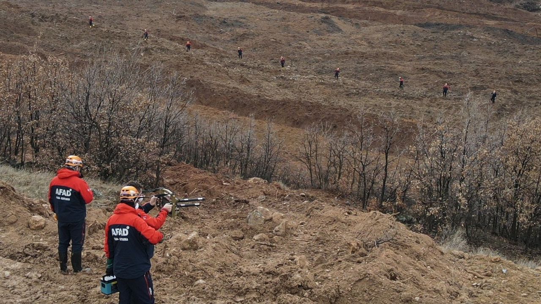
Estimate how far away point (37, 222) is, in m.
7.891
